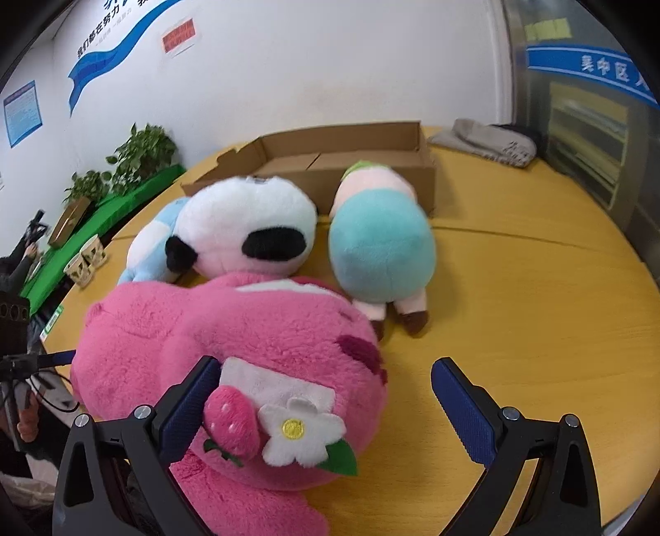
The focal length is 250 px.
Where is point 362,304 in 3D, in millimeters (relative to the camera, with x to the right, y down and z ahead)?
(34, 19, 233)

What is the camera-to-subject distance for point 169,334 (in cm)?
13.9

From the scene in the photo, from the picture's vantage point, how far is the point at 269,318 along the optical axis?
4.60 inches

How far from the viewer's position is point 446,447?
0.151 m

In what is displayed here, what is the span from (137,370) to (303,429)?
123mm

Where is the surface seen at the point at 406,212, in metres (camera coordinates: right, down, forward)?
(0.067, -0.059, 0.196)

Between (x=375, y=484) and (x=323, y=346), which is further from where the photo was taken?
(x=375, y=484)

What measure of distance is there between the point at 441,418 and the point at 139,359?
229 millimetres

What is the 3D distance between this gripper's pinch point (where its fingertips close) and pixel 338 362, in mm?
24

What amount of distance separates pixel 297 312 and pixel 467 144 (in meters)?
0.700

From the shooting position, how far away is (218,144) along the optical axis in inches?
41.81

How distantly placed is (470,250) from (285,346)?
291 mm

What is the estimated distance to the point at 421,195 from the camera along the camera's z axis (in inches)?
13.02

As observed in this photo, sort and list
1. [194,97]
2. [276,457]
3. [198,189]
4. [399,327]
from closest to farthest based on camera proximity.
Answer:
1. [276,457]
2. [399,327]
3. [198,189]
4. [194,97]

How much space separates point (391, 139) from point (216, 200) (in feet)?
1.674

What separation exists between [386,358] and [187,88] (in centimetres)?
142.2

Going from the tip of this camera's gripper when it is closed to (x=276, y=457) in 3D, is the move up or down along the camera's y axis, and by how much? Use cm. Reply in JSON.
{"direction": "down", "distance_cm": 2.5}

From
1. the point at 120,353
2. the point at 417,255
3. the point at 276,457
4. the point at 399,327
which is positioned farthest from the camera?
the point at 399,327

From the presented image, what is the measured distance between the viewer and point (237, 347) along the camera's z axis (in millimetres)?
105

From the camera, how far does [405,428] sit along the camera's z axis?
172 millimetres

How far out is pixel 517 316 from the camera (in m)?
0.214

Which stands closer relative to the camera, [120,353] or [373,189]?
[120,353]

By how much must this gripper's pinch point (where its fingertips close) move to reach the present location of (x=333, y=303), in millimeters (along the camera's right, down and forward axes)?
(3, -26, 6)

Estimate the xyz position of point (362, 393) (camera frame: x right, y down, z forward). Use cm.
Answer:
(1.7, 4.9, 10.5)

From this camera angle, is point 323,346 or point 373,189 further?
point 373,189

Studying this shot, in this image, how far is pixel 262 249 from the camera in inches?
8.34

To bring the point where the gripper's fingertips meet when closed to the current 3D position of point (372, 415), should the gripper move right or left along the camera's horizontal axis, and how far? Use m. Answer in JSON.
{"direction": "right", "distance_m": 0.021}
